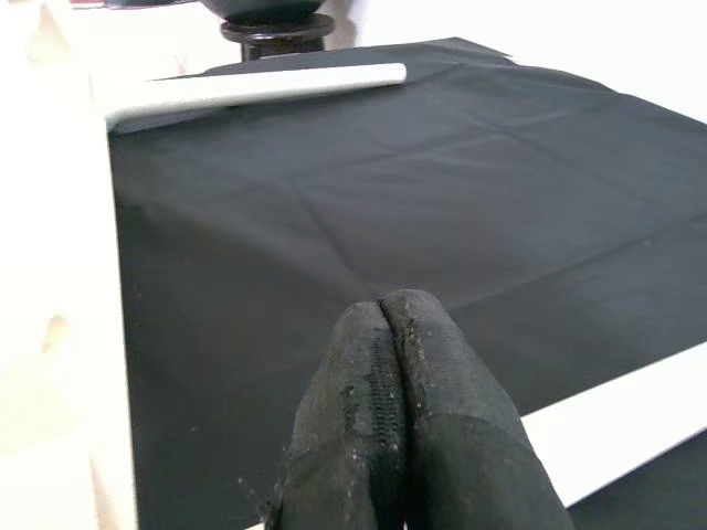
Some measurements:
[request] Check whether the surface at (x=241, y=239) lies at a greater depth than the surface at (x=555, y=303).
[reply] Yes
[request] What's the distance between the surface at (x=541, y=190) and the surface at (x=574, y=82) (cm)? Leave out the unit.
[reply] 27.0
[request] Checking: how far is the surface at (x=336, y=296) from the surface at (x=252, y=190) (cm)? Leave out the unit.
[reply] 14.7
